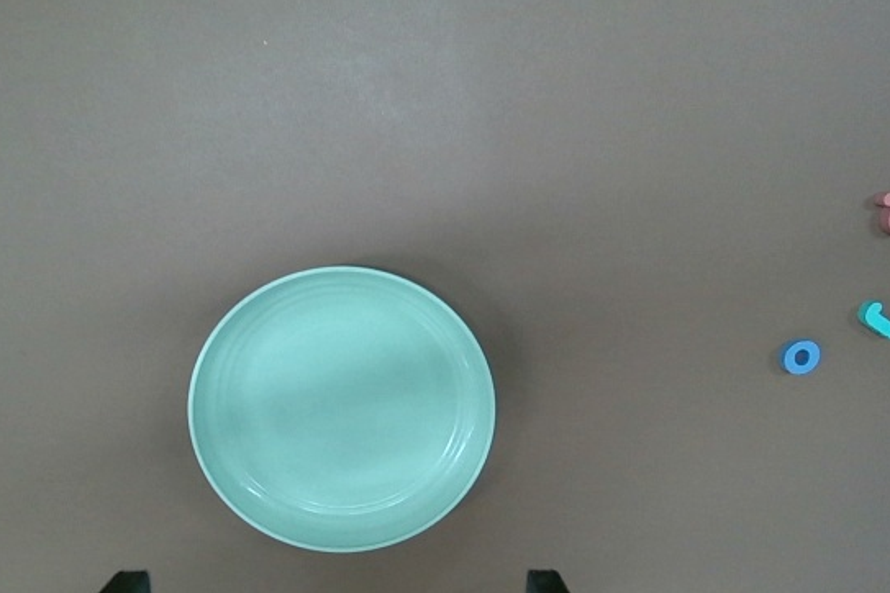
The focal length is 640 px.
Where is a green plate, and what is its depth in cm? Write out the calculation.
Pixel: (345, 395)
Endpoints: (189, 409), (494, 409)
Size in pixels = 494 - 189 = 305 px
True size ≈ 19.7 cm
Depth = focal length * true size / size in pixels = 640 * 19.7 / 305 = 41.3 cm
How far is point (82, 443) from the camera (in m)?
0.435
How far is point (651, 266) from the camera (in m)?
0.419
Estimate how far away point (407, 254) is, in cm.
41.0
